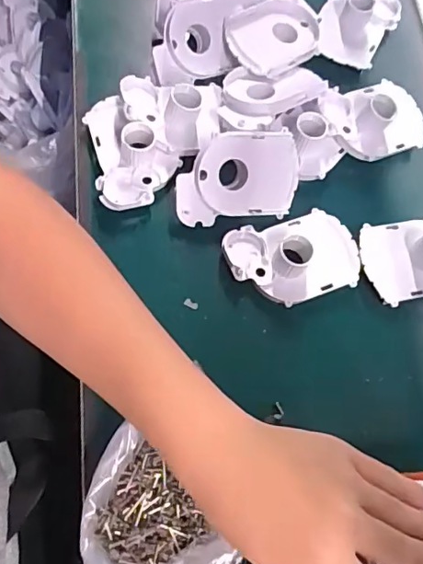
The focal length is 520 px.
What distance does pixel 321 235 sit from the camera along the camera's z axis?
413mm

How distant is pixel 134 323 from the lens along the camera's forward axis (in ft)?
0.97

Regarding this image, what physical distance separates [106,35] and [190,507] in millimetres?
407

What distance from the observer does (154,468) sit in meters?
0.33

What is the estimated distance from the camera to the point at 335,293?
404 millimetres

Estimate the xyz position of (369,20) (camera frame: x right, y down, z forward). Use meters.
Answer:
(0.148, -0.244, 0.487)

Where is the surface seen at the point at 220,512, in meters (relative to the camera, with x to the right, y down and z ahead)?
(0.005, 0.114, 0.254)

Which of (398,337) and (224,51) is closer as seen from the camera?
(398,337)

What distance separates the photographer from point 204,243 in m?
0.41

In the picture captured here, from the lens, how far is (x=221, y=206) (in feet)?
1.34

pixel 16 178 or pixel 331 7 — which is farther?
pixel 331 7

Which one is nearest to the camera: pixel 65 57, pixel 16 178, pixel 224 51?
pixel 16 178

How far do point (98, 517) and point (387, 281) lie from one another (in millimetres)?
270

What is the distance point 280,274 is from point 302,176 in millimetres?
94

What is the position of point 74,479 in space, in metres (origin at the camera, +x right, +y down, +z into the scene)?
(-0.138, 0.199, 0.519)

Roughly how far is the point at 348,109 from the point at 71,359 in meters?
0.31

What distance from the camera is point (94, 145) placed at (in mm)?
422

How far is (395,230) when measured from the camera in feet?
1.40

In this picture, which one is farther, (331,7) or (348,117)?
(331,7)

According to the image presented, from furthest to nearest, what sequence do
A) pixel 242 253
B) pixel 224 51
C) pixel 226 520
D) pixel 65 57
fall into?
pixel 65 57
pixel 224 51
pixel 242 253
pixel 226 520

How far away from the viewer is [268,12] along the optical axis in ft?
1.52

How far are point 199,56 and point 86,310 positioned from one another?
27.2 centimetres

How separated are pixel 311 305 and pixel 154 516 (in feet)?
0.61
